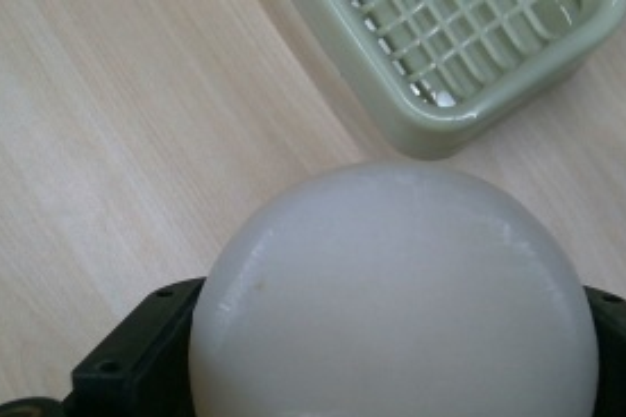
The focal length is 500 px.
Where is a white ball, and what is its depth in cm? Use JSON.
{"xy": [395, 352], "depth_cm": 7.2}
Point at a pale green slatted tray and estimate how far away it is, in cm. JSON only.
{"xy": [443, 62], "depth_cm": 17.4}
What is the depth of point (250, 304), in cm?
7.4
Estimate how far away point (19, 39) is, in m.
0.189
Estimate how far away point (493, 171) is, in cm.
18.3
